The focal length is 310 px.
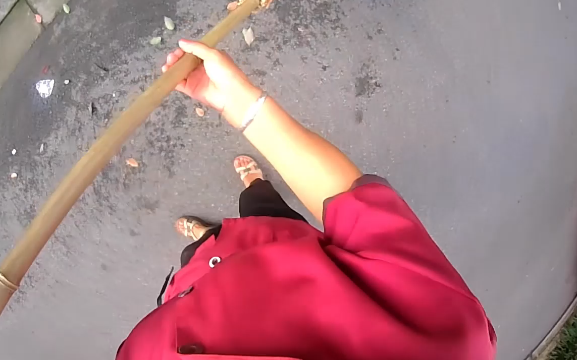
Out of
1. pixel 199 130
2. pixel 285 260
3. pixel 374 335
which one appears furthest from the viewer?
pixel 199 130

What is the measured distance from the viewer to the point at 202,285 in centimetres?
30.6

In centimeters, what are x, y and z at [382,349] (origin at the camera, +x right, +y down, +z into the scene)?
(6.4, 11.2, 17.6)

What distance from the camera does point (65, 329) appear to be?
133.5 cm

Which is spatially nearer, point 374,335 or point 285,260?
point 374,335

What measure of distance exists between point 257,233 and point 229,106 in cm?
21.4

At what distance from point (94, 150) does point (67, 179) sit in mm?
46

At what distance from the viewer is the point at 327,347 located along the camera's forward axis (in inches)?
7.63

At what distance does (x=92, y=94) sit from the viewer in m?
1.123

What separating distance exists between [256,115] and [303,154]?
0.078 meters

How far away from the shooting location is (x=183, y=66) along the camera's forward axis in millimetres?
386

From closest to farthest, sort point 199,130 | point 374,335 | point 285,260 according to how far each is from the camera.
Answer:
point 374,335 → point 285,260 → point 199,130

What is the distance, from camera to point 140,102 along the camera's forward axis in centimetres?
32.8

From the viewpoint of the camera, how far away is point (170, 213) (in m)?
1.295

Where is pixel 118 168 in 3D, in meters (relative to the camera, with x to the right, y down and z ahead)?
(-0.737, -0.036, 1.216)

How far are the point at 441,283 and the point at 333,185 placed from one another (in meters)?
0.209

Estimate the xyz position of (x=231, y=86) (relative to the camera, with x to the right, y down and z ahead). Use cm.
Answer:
(-7.1, -11.8, 37.9)

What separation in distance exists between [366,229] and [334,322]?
0.105 metres

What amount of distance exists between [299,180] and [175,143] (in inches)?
38.29

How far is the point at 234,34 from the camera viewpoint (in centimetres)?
117.2

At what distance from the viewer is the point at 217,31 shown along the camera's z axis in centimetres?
43.4
